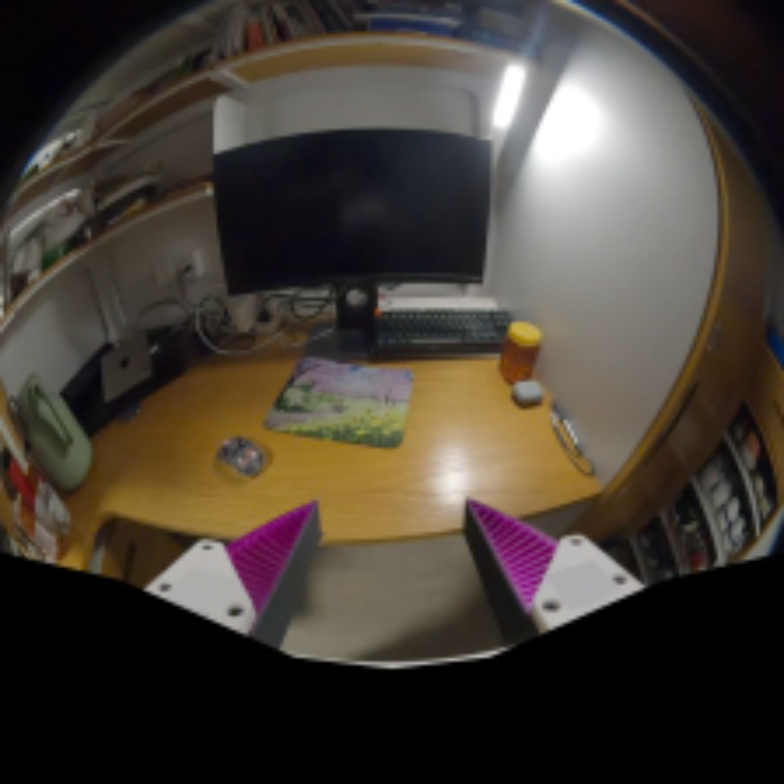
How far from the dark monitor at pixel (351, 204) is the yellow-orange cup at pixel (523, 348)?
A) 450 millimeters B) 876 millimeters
A
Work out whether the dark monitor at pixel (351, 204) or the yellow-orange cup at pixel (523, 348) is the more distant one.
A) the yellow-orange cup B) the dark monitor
A
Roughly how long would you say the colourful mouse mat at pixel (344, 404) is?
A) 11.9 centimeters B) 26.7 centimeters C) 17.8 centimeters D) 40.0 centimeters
B
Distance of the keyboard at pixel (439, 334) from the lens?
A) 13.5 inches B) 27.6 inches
B
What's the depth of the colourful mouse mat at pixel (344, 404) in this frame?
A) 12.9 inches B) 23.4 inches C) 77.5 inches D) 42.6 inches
B
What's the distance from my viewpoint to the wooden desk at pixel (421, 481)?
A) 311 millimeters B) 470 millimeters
B
